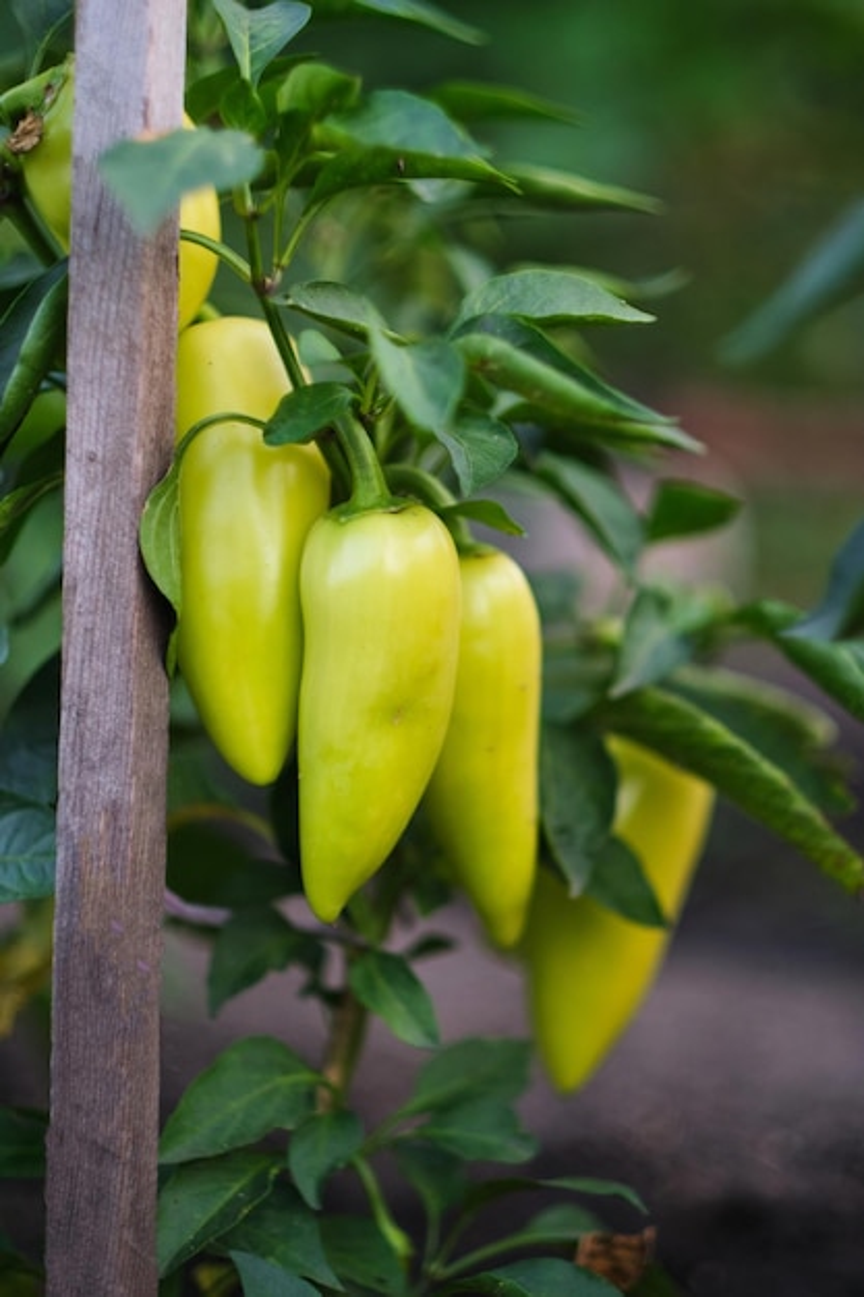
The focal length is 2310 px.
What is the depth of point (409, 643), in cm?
60.2
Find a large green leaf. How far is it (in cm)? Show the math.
Position in the image: (548, 299)
Opposite edges: (467, 297), (651, 315)
Span in pixels = sqrt((651 - 467)^2 + (315 - 297)^2) = 185 px
Actual span ≈ 5.0 cm
Distance from the camera = focal length * actual span / span in pixels = 2310 * 5.0 / 185 = 62.4 cm
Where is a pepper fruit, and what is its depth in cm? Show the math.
Position in the image: (243, 545)
Opposite edges: (231, 318), (251, 782)
Span in pixels = sqrt((251 - 231)^2 + (782 - 318)^2) = 464 px
Actual span ≈ 12.5 cm
Distance from the camera = focal length * actual span / span in pixels = 2310 * 12.5 / 464 = 62.2 cm
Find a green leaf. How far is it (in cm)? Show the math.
Position in the image: (560, 388)
Opposite edges: (461, 332), (693, 448)
Span in pixels = sqrt((693 - 461)^2 + (448 - 332)^2) = 259 px
Actual span ≈ 7.0 cm
Distance from the camera = focal length * actual span / span in pixels = 2310 * 7.0 / 259 = 62.4 cm
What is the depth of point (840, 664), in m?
0.71
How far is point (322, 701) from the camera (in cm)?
60.7
